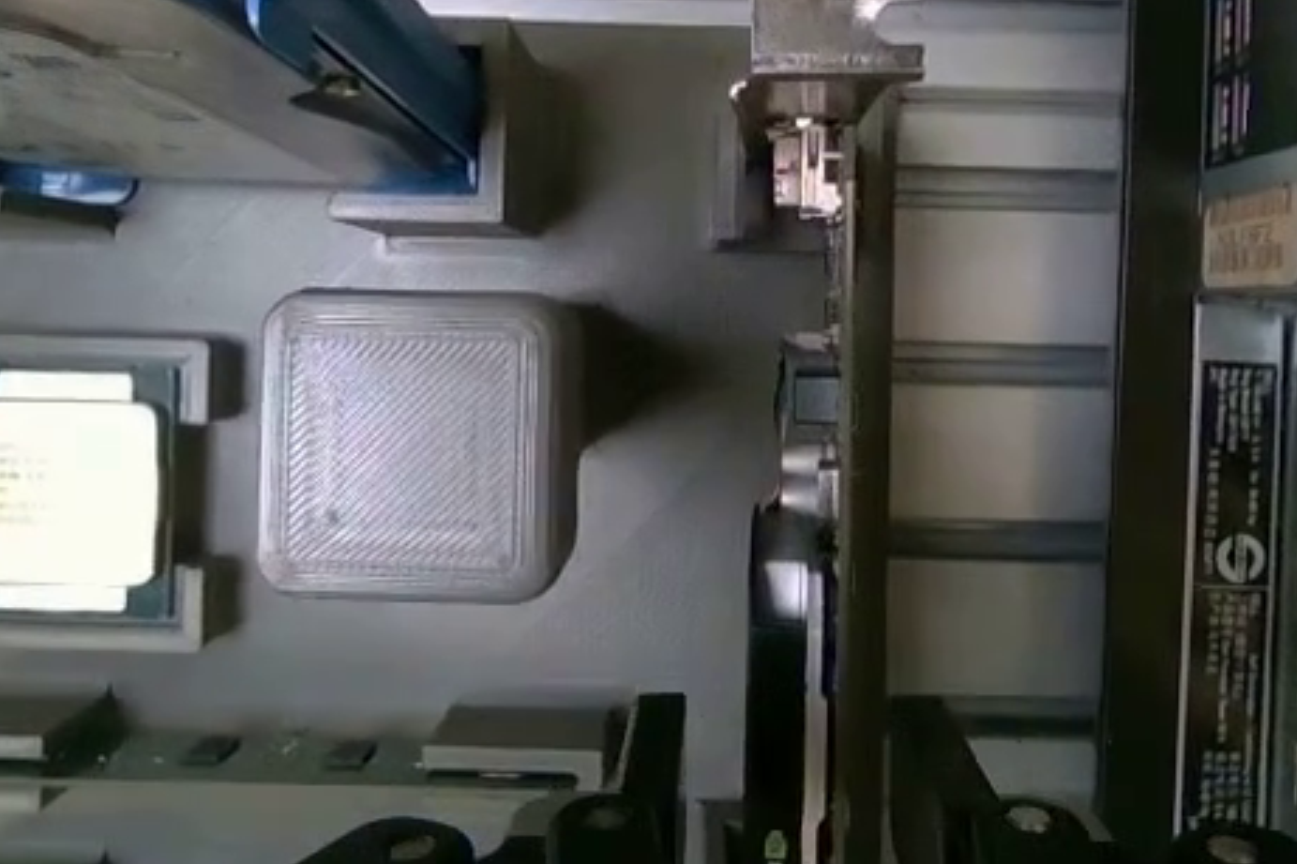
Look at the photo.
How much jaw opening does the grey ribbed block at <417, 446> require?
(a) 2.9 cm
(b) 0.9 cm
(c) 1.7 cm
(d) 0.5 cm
a
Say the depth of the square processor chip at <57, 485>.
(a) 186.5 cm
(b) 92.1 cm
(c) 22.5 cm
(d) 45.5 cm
c
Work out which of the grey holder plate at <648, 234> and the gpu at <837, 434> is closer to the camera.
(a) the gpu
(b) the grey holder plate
a
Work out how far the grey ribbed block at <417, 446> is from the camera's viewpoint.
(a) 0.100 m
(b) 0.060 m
a
